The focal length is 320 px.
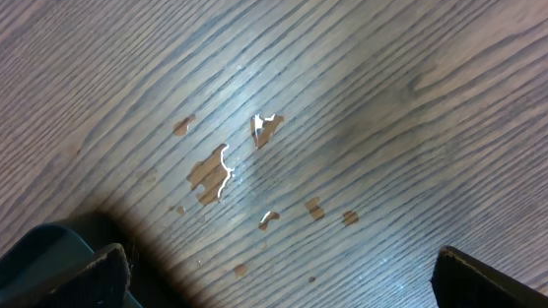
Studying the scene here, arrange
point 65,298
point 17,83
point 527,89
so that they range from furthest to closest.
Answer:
point 17,83
point 527,89
point 65,298

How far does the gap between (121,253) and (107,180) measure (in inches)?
6.72

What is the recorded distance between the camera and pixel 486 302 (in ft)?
0.23

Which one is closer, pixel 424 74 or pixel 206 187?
pixel 424 74

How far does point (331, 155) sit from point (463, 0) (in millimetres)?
133

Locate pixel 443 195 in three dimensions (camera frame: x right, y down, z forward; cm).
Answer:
(11.9, 2.9, 22.2)

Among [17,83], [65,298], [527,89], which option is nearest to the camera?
[65,298]

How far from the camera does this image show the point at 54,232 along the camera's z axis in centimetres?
23.6

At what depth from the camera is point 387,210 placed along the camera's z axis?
0.23m

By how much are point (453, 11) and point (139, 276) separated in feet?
0.93

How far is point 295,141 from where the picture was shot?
0.23m

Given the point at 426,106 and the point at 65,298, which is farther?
the point at 426,106

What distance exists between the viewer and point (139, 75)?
0.751 feet

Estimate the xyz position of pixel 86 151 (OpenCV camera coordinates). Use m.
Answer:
(-0.141, -0.002, 0.242)

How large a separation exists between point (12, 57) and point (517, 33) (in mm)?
354

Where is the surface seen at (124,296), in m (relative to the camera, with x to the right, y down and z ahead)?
(-0.045, 0.043, 0.097)

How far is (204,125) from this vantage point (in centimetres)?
23.0

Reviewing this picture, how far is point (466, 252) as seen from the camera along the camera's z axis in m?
0.23

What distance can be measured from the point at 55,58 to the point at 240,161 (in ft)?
0.51

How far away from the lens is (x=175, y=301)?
0.814 feet

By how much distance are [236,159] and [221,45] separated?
81 mm

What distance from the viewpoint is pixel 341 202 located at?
9.05 inches
